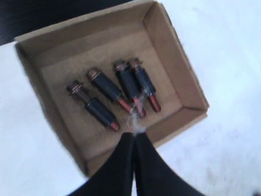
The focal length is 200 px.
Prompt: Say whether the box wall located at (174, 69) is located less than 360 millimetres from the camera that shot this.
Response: Yes

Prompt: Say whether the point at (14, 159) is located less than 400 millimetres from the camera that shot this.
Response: Yes

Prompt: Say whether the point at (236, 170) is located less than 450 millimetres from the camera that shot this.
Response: Yes

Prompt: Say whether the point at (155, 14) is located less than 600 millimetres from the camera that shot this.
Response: Yes

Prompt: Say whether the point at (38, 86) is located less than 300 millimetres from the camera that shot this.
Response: Yes

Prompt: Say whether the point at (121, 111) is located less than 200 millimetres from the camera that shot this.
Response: No

